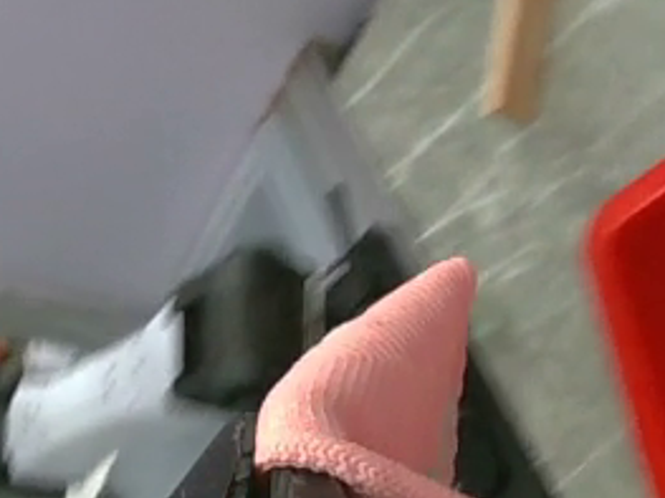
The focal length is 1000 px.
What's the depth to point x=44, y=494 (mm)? About 648 mm.
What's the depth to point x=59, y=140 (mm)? About 755 mm.
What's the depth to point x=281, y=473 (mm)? About 115 mm.
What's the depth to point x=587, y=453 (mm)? About 462 mm.
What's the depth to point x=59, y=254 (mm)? About 826 mm.
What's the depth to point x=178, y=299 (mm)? About 524 mm.
